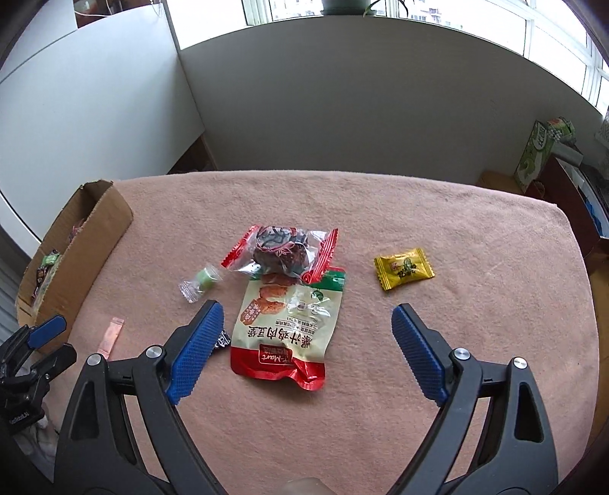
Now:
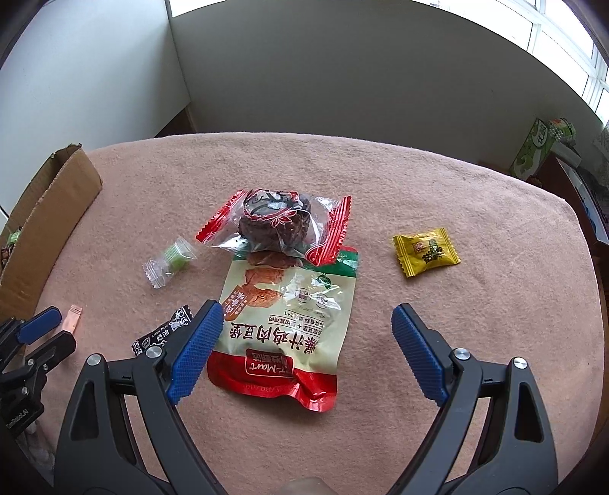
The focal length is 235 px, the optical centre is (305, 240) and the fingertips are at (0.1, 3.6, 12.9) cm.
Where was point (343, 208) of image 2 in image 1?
[331, 239]
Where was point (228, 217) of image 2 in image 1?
[245, 247]
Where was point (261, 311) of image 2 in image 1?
[271, 317]
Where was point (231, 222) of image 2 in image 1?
[248, 251]
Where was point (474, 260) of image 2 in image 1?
[447, 273]
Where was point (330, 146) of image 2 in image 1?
[327, 181]
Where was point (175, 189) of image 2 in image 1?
[200, 223]
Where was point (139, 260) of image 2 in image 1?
[174, 281]
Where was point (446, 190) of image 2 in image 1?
[427, 213]
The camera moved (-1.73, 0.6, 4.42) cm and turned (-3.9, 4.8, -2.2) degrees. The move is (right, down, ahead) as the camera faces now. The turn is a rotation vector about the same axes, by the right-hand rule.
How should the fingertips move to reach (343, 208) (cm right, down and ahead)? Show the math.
Same point in image 1: (331, 239)
Lens distortion: small
Corrected for the turn = (331, 239) rotated by (3.9, -4.8, 2.2) degrees = (312, 224)
Parallax in x = 312 - 343 = -31 px
Pixels from centre = 312 - 305 = 7 px
Depth = (focal length · move right - pixels from centre · move ahead) / parallax = (235 · (-1.73) - 7 · 4.42) / (-31) = (-406.55 - 30.94) / (-31) = -437.49 / (-31) = 14.1 cm
Right of the camera = (x - centre x) · depth / focal length = (343 - 305) · 14.1 / 235 = 2.3 cm
Down from the camera = (y - centre y) · depth / focal length = (208 - 240) · 14.1 / 235 = -1.9 cm
Offset = (right, down, depth) - fingertips = (2.3, -1.9, 14.1) - (0.1, 3.6, 12.9) = (2.2, -5.5, 1.2) cm
If I closed now, would that point be between the fingertips? no
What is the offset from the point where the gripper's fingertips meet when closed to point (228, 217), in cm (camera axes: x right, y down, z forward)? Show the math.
Same point in image 1: (245, 247)
Lens distortion: too large to triangulate
Depth by eye ≈ 14.5 cm
Right of the camera ≈ -5.0 cm
Down from the camera ≈ -1.5 cm
Offset = (right, down, depth) - fingertips = (-5.0, -1.5, 14.5) - (0.1, 3.6, 12.9) = (-5.1, -5.1, 1.6) cm
If I closed now, would that point be between the fingertips? no
